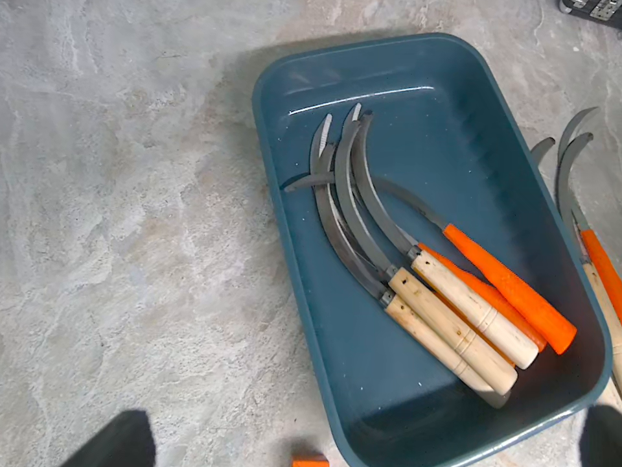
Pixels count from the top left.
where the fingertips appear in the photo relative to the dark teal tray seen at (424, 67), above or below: below
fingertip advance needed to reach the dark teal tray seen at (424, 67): 425 millimetres
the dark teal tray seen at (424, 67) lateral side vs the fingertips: right
